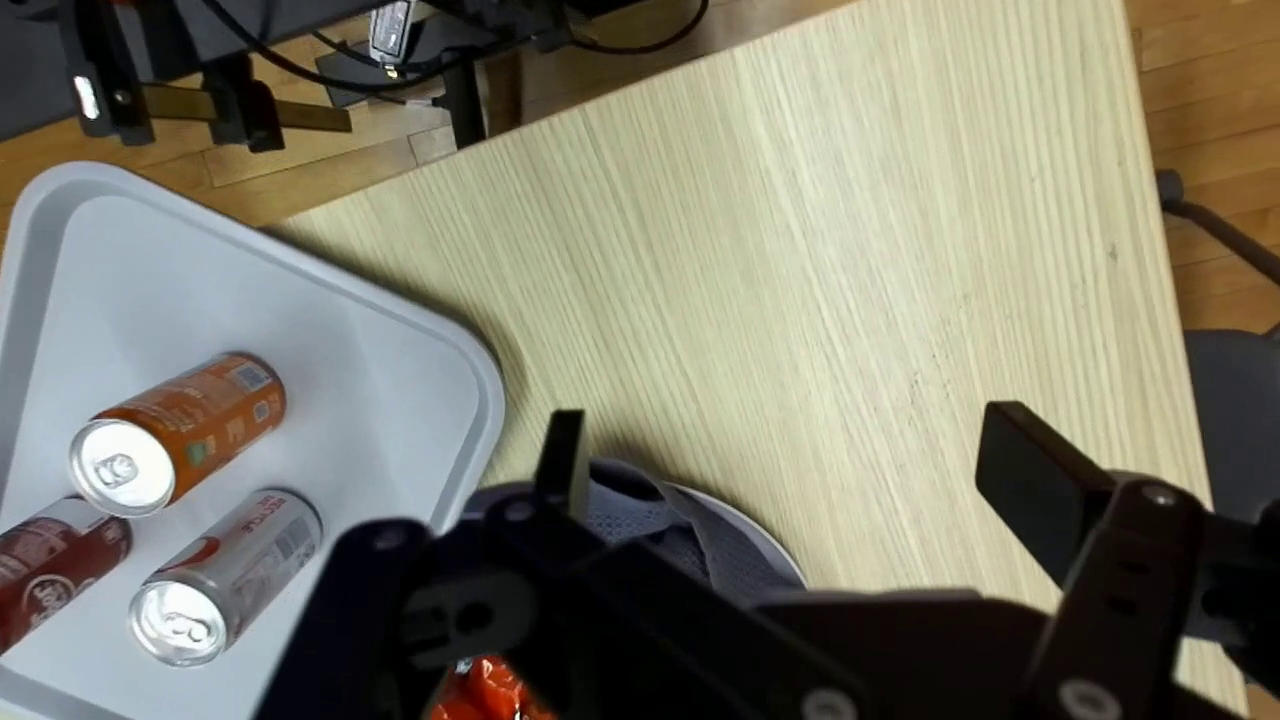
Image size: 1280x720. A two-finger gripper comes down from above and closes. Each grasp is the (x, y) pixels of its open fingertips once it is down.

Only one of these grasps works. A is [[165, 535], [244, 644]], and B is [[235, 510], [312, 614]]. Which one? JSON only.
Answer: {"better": "A", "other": "slips"}

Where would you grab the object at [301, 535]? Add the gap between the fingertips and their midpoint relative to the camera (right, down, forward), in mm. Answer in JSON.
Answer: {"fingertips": [[158, 544], [267, 633]], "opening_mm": 78, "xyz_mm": [-244, 134, 412]}

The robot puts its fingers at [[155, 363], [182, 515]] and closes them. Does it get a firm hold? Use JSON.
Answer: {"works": true}

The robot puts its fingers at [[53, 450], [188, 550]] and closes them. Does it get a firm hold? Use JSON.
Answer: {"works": false, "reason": "misses"}

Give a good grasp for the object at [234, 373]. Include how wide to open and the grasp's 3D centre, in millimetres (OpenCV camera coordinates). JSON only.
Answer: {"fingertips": [[116, 382], [210, 499]], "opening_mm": 77, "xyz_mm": [-256, 48, 388]}

